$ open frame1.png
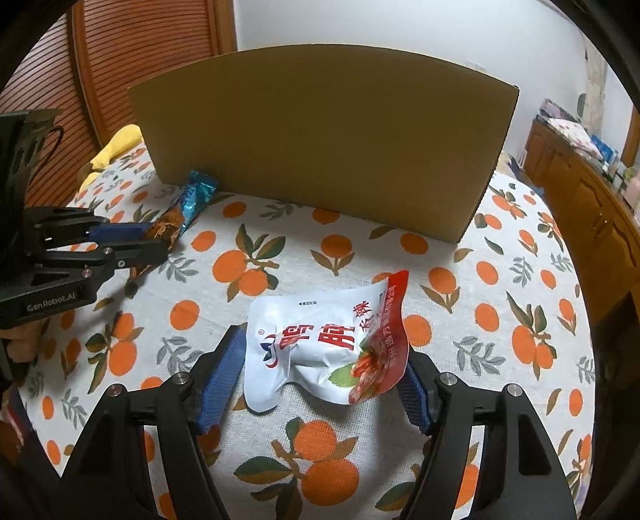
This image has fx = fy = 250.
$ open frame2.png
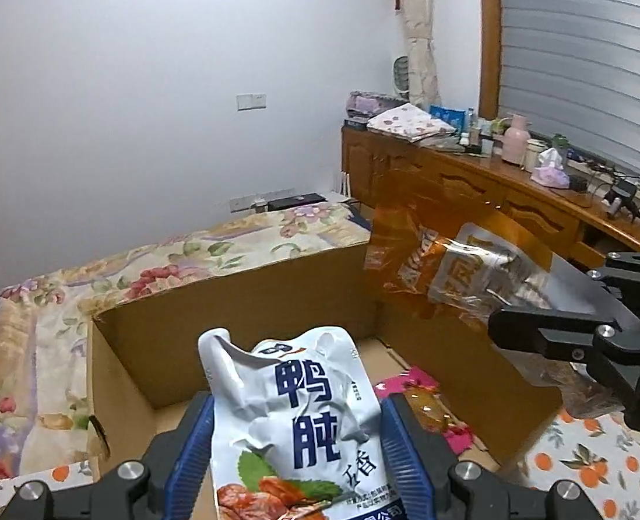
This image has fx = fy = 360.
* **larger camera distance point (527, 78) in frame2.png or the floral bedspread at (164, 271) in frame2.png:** point (527, 78) in frame2.png
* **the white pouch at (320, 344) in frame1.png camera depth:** 9.8 centimetres
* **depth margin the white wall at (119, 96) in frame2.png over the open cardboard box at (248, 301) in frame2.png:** 114.5 centimetres
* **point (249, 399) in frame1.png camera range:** 9.9 centimetres
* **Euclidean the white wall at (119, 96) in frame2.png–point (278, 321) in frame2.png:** 172.0 centimetres
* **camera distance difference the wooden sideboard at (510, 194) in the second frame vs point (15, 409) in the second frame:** 81.4 centimetres
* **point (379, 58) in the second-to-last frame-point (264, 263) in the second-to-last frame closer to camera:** point (379, 58) in the second-to-last frame
